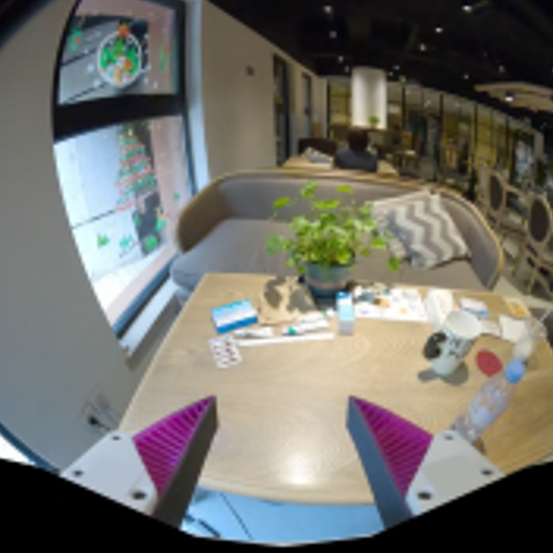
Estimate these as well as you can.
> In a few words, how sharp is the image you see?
Slightly blurry, low resolution
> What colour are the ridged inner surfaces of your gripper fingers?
They are magenta-purple.
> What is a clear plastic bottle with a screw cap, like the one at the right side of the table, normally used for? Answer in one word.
Drinking
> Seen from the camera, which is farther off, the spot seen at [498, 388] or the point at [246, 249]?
Farther: the point at [246, 249]
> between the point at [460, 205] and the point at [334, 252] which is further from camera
Looks like the point at [460, 205].
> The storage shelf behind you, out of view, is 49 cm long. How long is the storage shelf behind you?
The storage shelf behind you is 49 cm long.
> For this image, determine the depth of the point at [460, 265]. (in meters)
Maybe 1.27 m.
